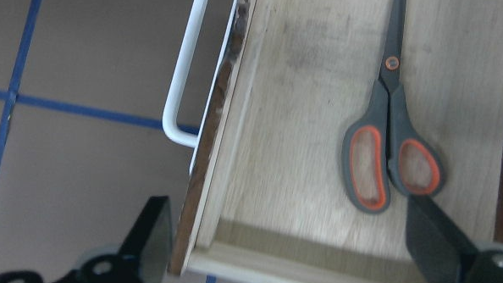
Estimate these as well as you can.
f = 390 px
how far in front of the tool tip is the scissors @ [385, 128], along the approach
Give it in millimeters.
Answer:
151
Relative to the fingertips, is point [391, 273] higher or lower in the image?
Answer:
lower
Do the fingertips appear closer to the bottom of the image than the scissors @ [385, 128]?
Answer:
yes
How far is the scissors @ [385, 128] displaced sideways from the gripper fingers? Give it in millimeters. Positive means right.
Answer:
90
